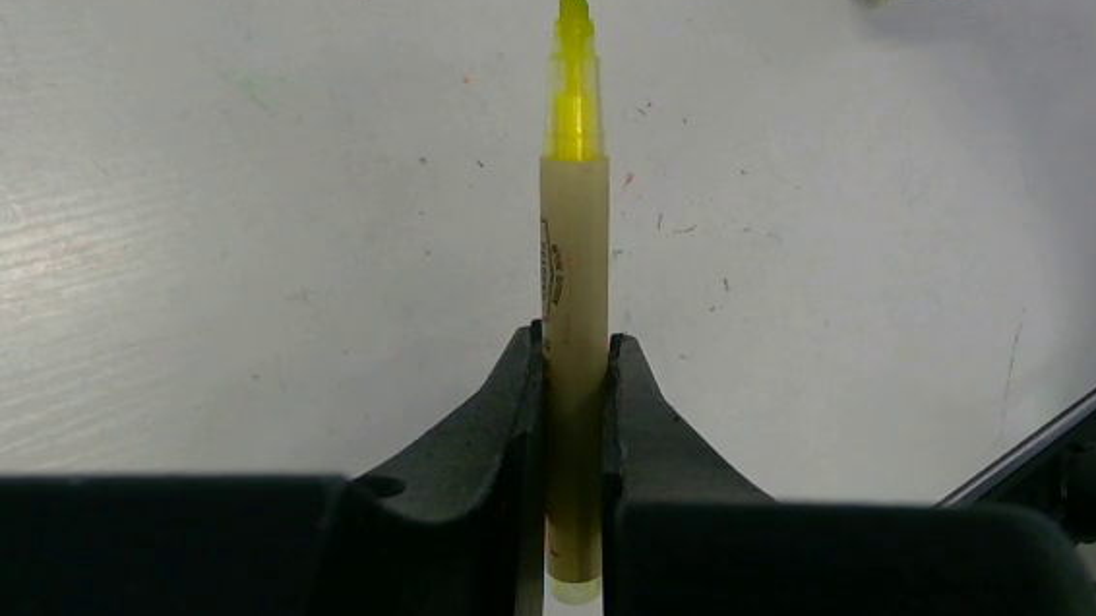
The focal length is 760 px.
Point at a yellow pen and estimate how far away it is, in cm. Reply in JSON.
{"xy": [574, 161], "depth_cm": 11.6}
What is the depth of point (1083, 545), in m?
0.525
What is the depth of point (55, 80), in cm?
26.8
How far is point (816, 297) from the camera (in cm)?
43.8
